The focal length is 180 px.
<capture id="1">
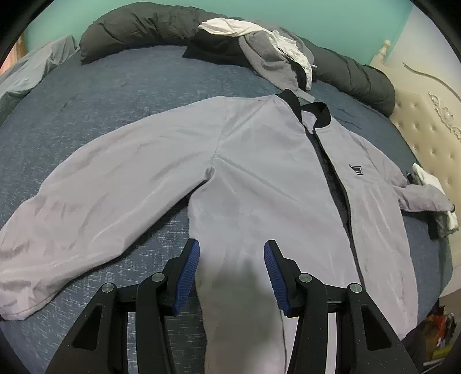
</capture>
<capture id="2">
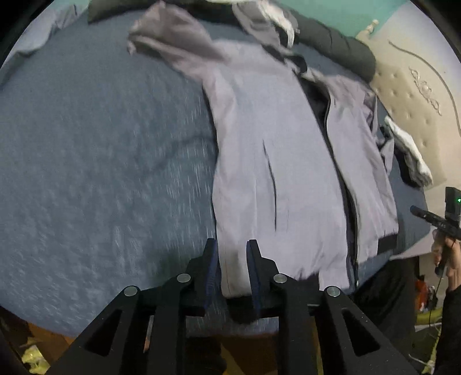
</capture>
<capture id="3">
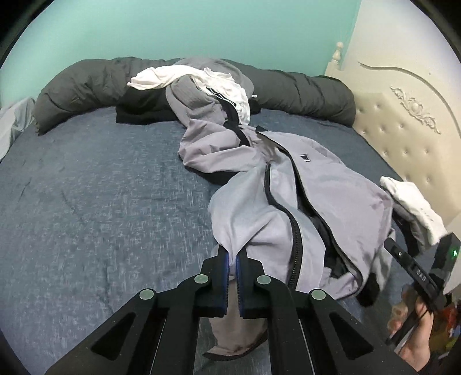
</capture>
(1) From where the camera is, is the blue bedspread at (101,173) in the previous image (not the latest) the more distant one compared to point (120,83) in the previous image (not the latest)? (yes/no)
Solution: No.
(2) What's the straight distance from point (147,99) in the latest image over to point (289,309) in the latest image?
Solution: Straight-line distance, point (147,99) in the latest image to point (289,309) in the latest image: 656 mm.
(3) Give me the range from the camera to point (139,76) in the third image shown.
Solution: The range from the camera to point (139,76) in the third image shown is 487 mm.
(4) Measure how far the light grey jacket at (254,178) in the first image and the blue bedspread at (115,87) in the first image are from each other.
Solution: The blue bedspread at (115,87) in the first image lies at a distance from the light grey jacket at (254,178) in the first image of about 407 mm.
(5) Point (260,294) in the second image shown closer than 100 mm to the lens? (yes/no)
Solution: Yes.
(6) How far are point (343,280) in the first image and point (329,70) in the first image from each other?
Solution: Going straight from point (343,280) in the first image to point (329,70) in the first image covers 884 mm.
